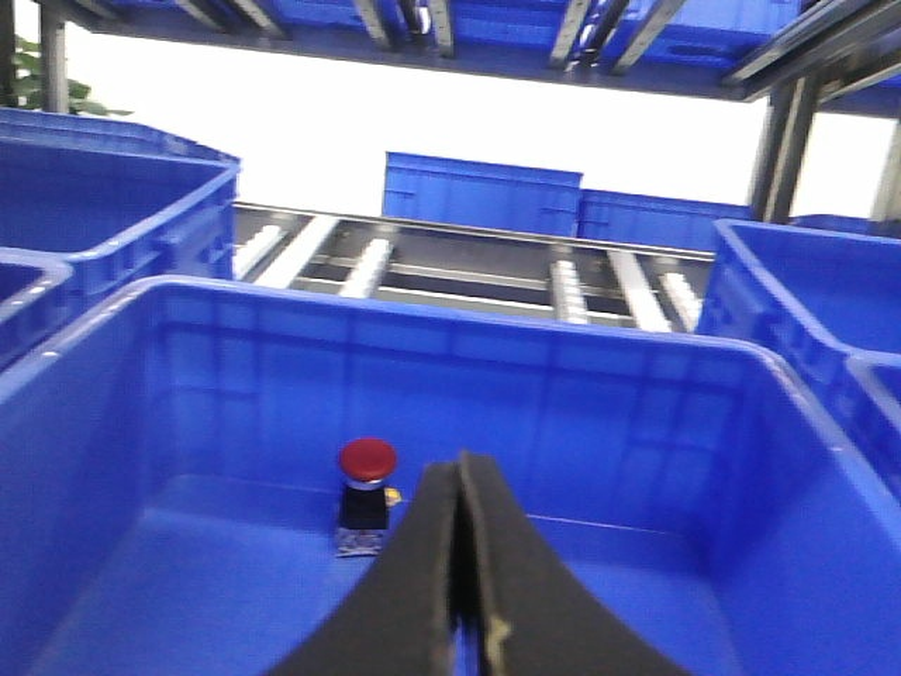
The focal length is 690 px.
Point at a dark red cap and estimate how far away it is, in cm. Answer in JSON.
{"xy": [368, 458], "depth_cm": 44.0}
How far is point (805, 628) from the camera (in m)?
0.350
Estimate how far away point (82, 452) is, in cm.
39.1
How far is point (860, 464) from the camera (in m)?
0.341
